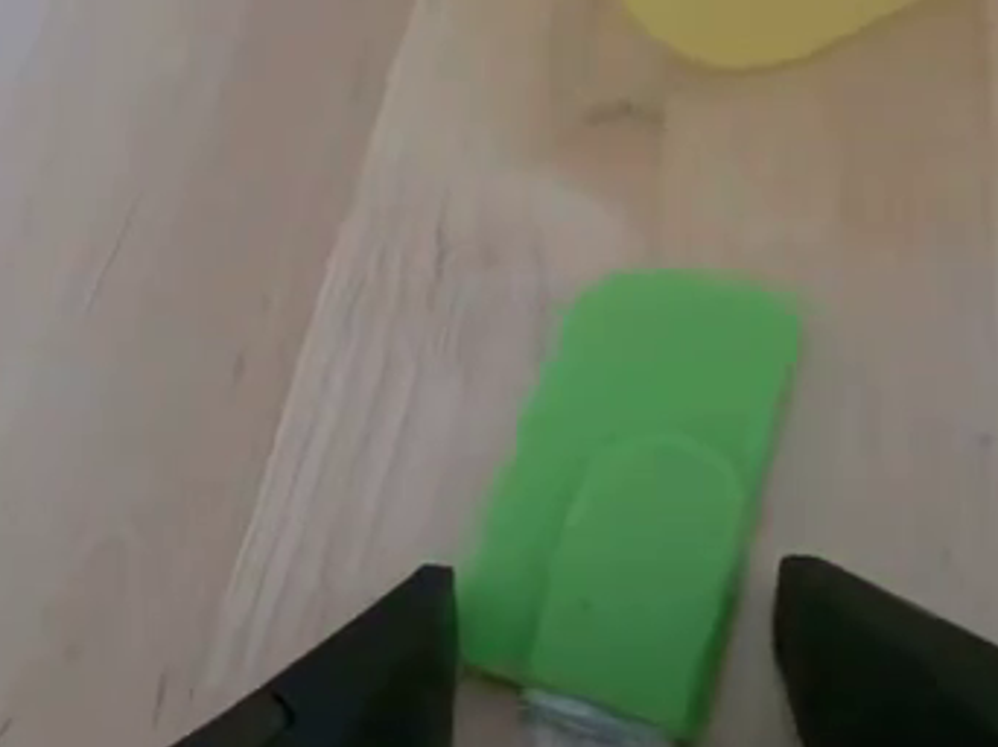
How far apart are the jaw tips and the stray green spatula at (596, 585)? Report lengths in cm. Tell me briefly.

From the end effector fingertips to the stray green spatula at (596, 585) it is 0.6 cm.

